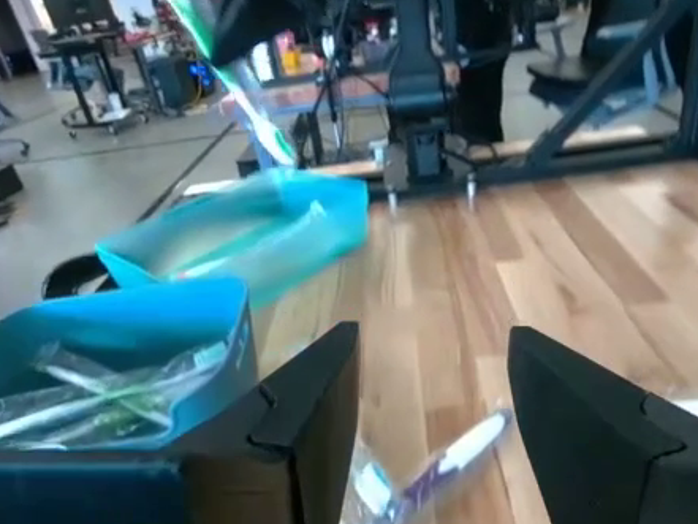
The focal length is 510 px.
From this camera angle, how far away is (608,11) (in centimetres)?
229.7

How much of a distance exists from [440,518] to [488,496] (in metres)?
0.031

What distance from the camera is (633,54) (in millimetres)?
610

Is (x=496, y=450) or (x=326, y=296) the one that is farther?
(x=326, y=296)

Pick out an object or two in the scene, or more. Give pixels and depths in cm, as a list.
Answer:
- purple-tinted toothbrush (426, 469): 31.5 cm

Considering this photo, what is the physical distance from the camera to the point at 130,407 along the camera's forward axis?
385mm

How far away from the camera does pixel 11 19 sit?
16.906 ft

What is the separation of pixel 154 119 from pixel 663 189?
19.243ft

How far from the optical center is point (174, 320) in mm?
436

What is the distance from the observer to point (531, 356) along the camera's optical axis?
0.088 m

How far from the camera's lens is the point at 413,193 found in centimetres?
70.2

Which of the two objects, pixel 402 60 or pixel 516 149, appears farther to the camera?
pixel 516 149

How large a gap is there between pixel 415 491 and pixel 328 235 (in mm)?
330

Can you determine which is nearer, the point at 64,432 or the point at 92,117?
the point at 64,432

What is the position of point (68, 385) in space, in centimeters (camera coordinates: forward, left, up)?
(41.8, 21.9, -9.7)

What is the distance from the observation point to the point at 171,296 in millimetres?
429

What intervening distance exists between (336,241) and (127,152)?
5040 mm

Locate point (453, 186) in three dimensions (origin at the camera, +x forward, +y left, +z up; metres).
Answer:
(0.694, -0.144, 0.104)
